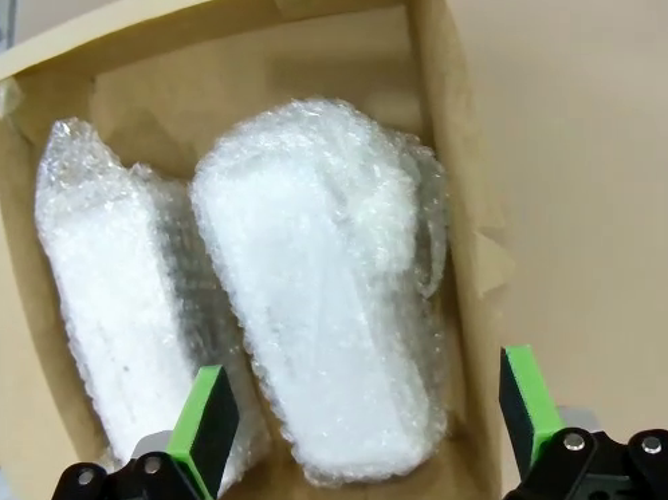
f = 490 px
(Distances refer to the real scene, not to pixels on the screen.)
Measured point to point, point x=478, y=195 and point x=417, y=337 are 57 millimetres apart.
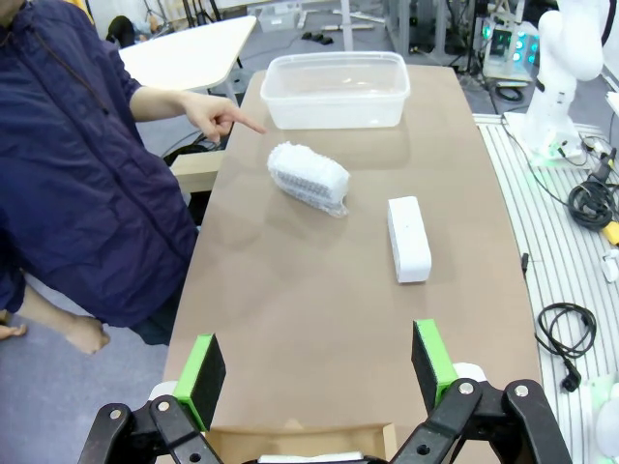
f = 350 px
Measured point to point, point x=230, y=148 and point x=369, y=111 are 328 millimetres apart.
